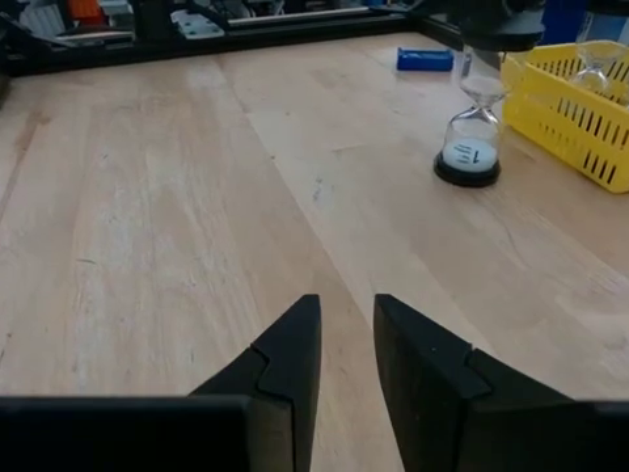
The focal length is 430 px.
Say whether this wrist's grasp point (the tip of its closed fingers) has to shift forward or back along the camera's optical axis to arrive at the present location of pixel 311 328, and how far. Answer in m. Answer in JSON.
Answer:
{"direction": "back", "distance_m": 0.026}

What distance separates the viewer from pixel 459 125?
0.29 metres

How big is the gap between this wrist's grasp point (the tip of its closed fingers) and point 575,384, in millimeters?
130

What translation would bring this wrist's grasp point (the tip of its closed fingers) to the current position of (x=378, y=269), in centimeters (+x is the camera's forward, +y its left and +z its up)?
(12.4, -2.6, 0.0)

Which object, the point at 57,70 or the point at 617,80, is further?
the point at 57,70

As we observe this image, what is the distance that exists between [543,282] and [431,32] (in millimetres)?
481

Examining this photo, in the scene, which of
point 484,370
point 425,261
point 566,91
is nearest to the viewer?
point 484,370

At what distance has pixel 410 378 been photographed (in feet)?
0.26

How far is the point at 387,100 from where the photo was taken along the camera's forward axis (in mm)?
419

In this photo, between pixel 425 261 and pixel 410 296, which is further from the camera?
pixel 425 261

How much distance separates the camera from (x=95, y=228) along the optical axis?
0.867ft

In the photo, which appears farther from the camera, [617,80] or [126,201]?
[617,80]

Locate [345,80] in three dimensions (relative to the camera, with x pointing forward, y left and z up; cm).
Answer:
(46.4, -3.3, 17.0)

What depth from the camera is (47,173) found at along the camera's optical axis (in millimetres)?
318

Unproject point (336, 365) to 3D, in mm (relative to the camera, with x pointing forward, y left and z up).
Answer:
(187, -9, -57)

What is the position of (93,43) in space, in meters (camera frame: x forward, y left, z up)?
(0.512, 0.271, 0.236)

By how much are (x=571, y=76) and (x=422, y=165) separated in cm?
16.4

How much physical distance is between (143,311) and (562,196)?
27.2cm

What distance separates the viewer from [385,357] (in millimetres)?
93

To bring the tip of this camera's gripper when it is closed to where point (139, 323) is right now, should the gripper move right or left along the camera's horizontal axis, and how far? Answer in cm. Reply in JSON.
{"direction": "left", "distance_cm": 9.4}

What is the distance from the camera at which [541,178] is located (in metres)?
0.30

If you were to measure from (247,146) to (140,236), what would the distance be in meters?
0.13

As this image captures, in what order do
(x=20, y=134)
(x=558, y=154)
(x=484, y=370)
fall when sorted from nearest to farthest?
(x=484, y=370), (x=558, y=154), (x=20, y=134)

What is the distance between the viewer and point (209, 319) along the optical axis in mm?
207

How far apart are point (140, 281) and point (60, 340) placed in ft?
0.15

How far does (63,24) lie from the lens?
2019 millimetres

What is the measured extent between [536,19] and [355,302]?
0.20 m
